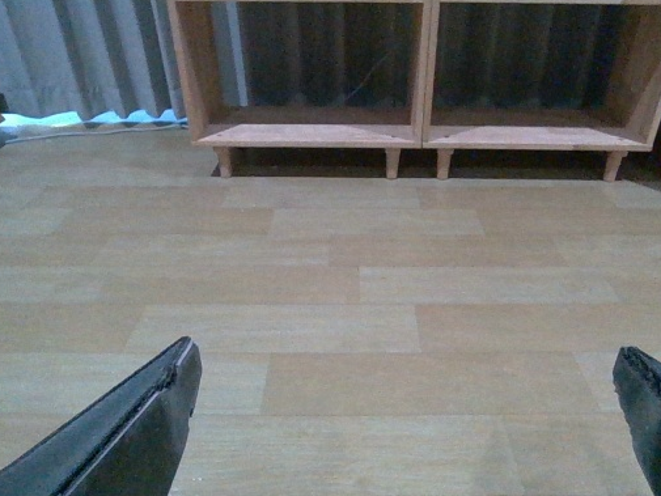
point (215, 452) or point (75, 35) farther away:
point (75, 35)
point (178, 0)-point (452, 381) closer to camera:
point (452, 381)
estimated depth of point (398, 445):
68.3 cm
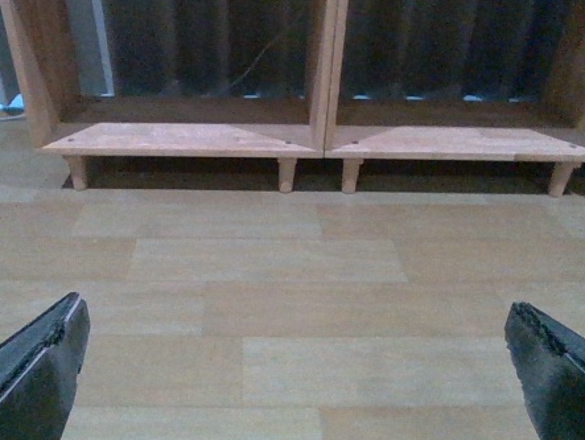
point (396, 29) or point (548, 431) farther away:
point (396, 29)
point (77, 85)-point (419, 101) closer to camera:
point (77, 85)
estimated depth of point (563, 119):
135.3 cm
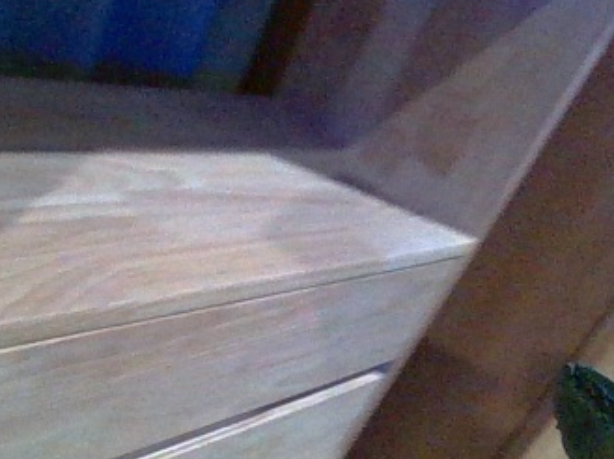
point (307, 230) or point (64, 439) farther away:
point (307, 230)
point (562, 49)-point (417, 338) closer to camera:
point (562, 49)
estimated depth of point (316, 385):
64.9 cm
